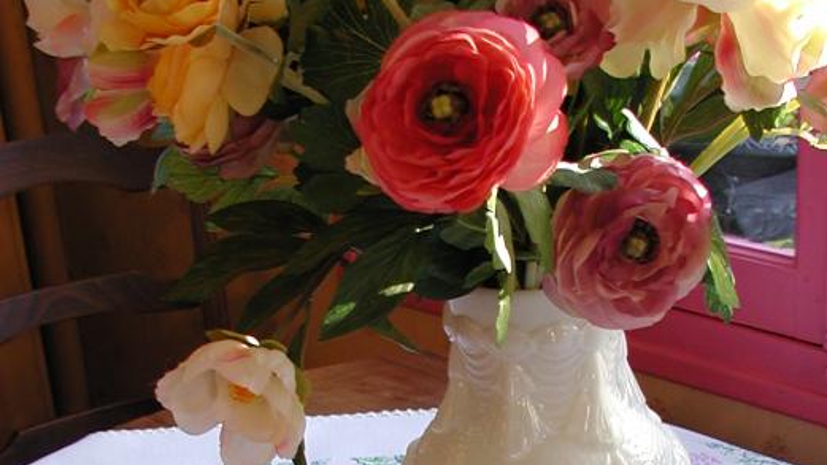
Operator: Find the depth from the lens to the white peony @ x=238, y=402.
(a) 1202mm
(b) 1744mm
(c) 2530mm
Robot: (a)
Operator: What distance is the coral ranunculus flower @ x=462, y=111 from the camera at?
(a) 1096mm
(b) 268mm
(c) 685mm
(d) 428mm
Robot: (a)
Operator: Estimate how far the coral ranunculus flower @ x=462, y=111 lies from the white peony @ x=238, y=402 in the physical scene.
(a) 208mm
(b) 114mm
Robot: (a)
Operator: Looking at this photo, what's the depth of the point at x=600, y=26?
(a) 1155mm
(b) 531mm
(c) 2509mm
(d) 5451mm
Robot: (a)
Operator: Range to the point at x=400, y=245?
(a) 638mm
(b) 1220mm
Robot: (b)
